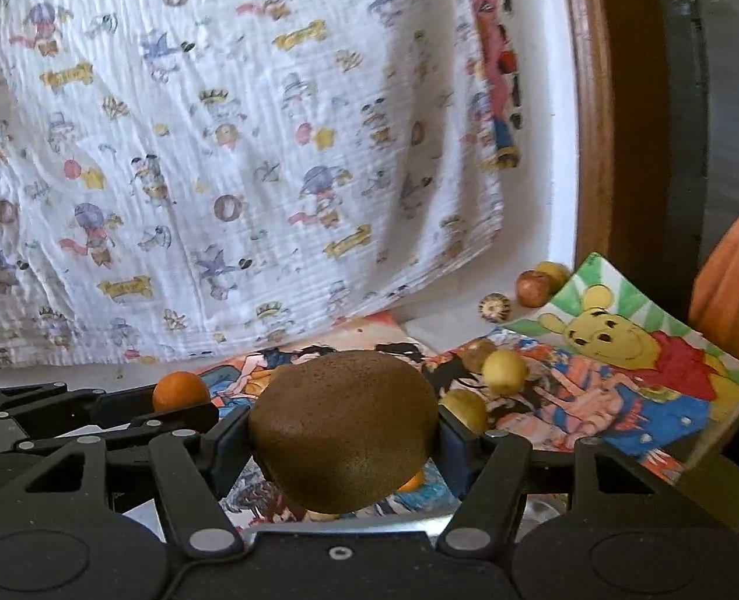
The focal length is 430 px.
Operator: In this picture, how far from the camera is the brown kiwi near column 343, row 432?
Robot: 11.0 centimetres
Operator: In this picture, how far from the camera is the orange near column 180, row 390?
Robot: 21.7 centimetres
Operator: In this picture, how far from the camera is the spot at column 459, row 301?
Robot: 75.3 centimetres
